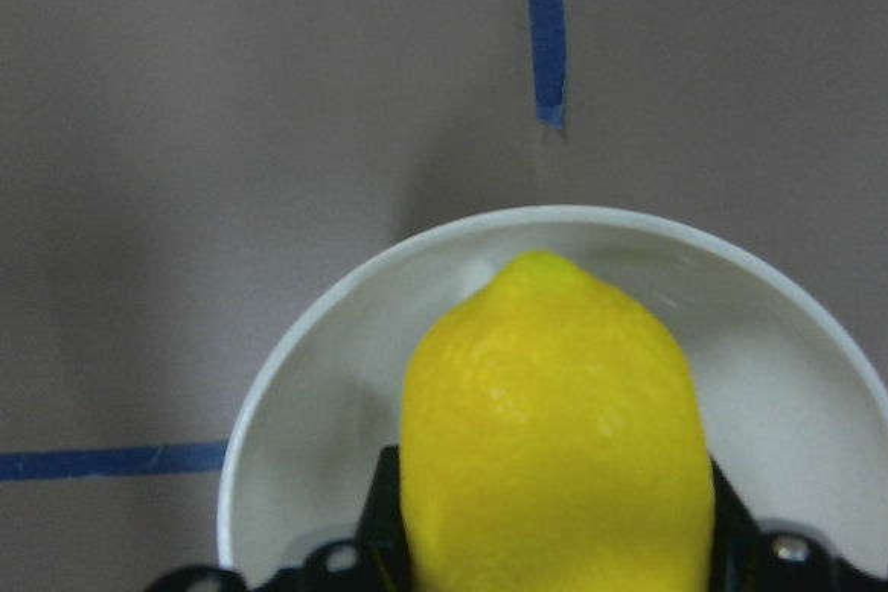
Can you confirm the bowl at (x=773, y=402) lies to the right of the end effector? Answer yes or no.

Yes

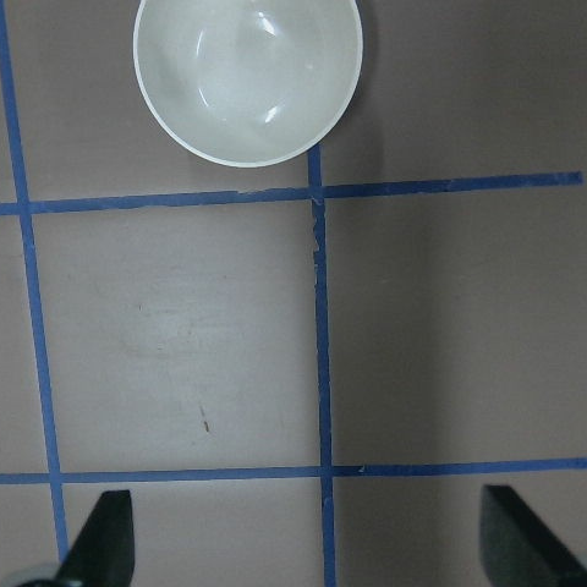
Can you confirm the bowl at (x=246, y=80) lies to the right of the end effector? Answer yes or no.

No

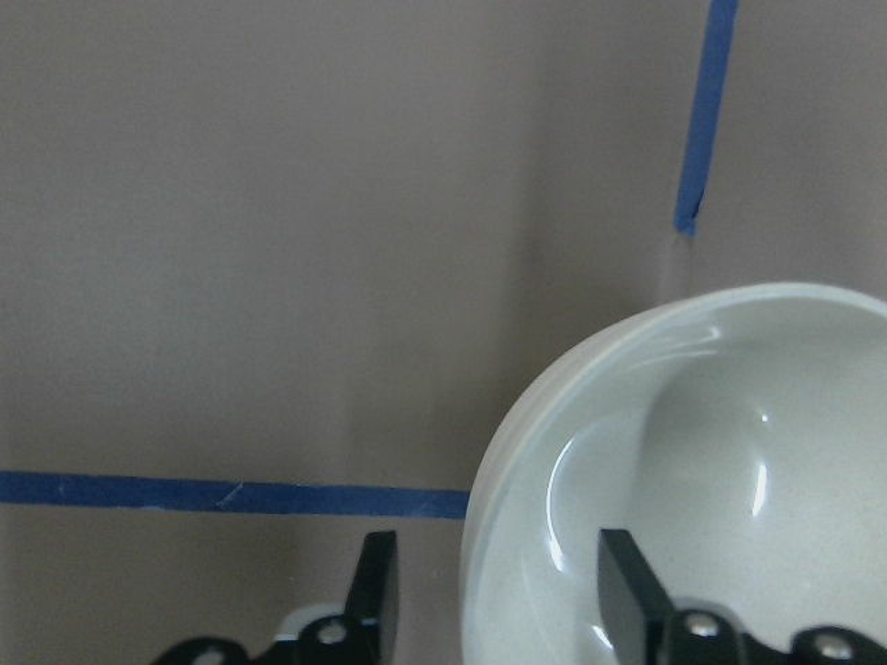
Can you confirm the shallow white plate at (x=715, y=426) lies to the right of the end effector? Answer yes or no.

Yes

